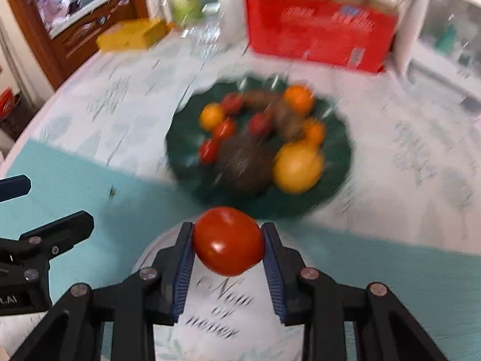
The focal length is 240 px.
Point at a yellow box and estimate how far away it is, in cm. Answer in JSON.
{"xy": [133, 35], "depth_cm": 48.4}
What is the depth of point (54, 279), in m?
0.222
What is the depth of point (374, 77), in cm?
38.5
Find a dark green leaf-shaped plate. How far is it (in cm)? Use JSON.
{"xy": [336, 149], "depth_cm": 27.5}
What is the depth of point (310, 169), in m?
0.231
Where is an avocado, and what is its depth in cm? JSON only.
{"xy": [246, 164], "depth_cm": 23.2}
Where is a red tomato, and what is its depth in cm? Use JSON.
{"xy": [227, 240], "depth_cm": 10.3}
